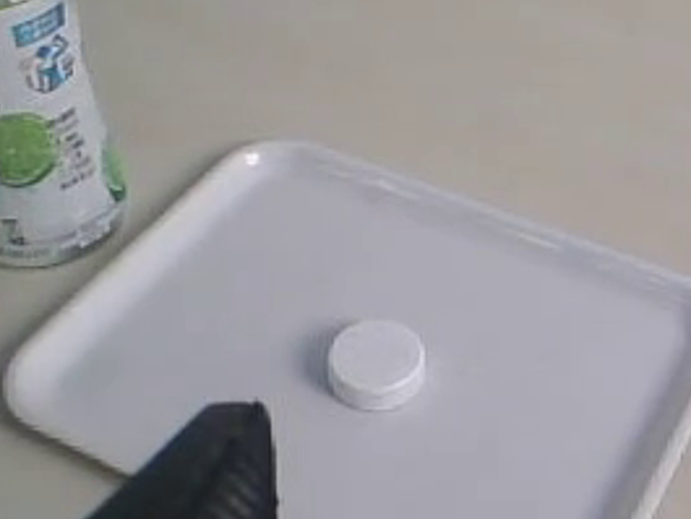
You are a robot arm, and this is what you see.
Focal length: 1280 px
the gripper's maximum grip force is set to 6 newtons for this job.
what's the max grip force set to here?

the max grip force is set to 6 newtons.

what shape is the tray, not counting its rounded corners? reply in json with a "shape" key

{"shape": "rectangular"}

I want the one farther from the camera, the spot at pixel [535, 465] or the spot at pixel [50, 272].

the spot at pixel [50, 272]

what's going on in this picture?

a small white disc-like object rests on a white tray, with a printed bottle standing beside it and a dark gripper finger poking in at the bottom.

